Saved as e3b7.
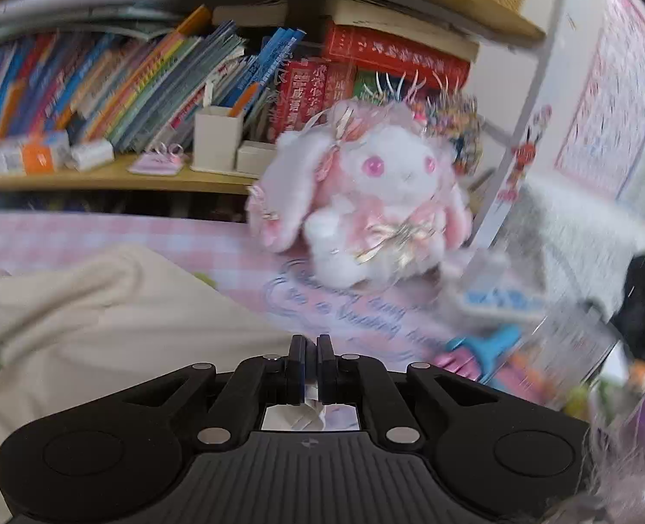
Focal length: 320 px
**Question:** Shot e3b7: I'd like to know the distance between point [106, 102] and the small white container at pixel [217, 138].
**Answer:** 179 mm

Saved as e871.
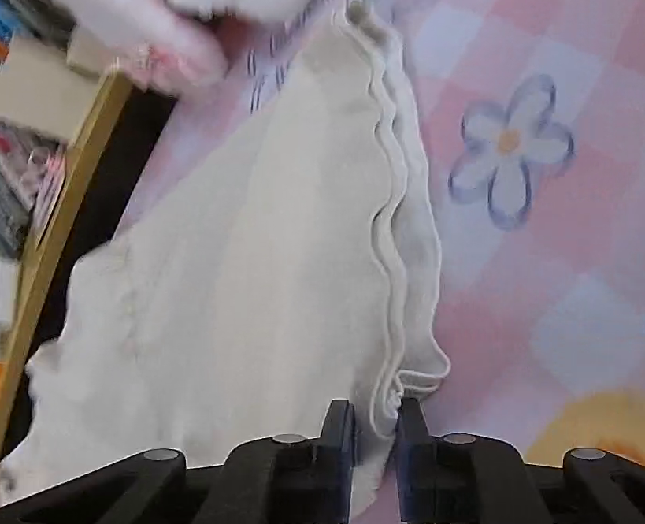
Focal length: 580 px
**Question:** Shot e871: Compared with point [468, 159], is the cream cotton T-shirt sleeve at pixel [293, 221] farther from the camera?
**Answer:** Yes

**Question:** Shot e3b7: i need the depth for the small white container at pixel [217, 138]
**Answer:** 338 mm

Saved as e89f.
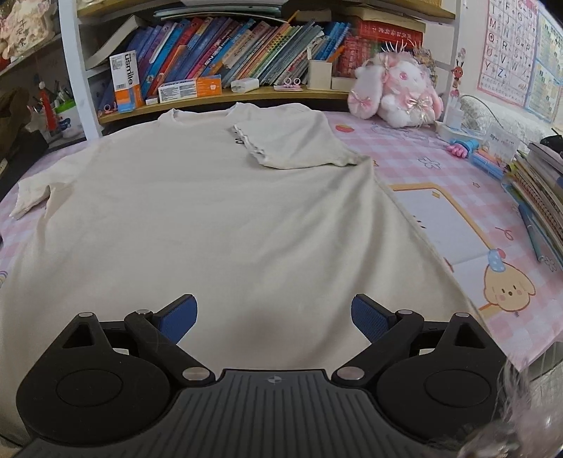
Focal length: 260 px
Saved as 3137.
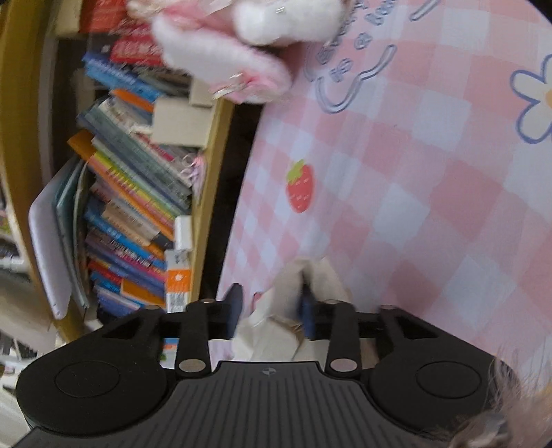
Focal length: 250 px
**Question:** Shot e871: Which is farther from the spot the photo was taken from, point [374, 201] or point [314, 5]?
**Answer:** Point [314, 5]

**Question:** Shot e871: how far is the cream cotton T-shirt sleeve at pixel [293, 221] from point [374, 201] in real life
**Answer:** 32 mm

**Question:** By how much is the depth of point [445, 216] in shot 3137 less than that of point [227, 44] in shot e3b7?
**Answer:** 216 mm

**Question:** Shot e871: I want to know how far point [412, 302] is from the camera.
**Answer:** 172 mm

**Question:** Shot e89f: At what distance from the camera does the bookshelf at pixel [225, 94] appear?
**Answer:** 521 mm

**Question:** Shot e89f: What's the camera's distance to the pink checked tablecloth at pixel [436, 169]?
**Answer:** 369 mm

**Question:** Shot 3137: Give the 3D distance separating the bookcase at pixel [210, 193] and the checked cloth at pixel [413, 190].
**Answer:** 259 mm

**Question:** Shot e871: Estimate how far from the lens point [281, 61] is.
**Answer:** 272 mm

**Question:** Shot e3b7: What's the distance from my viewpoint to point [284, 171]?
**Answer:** 291 mm

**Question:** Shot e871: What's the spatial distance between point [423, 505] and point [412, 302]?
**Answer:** 86 mm

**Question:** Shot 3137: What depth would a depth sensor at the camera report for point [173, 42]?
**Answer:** 149 mm

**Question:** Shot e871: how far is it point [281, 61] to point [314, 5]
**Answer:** 32 mm

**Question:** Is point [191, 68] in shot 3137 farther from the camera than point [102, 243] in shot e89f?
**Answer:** No

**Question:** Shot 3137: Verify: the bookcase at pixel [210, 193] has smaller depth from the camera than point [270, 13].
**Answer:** No

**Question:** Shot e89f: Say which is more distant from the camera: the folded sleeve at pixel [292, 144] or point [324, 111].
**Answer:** Point [324, 111]

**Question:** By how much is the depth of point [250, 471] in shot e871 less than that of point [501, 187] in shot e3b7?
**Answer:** 295 mm

